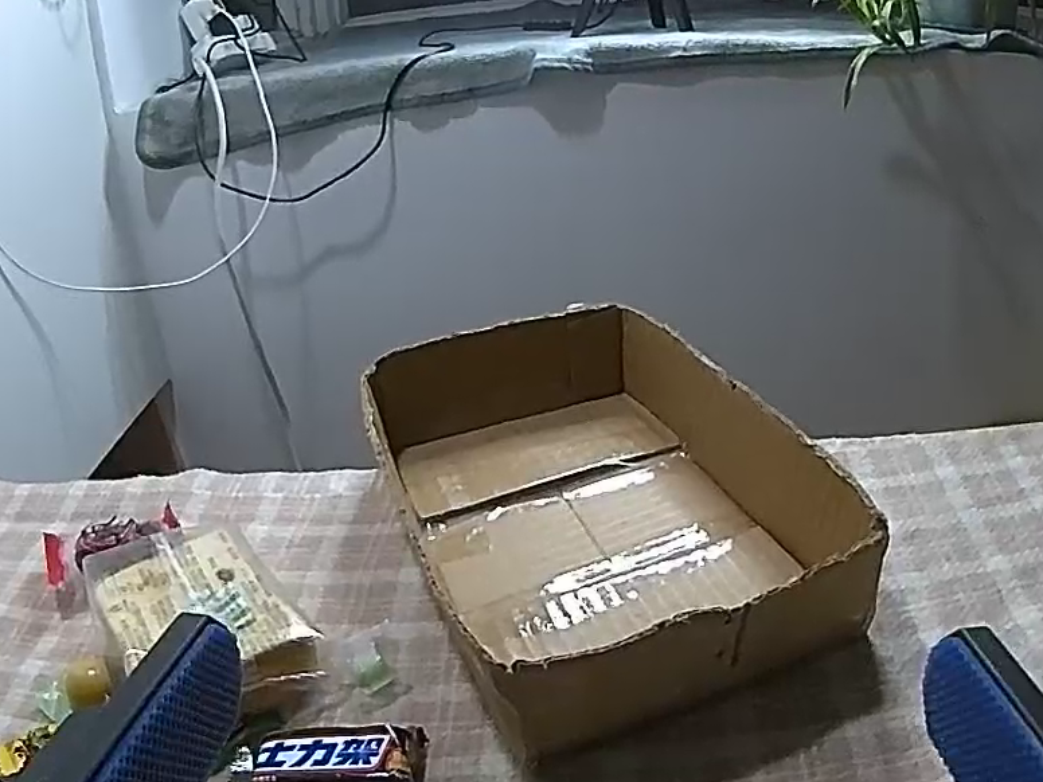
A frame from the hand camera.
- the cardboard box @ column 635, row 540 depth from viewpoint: 39.6 centimeters
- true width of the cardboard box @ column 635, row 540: 18.6 centimeters
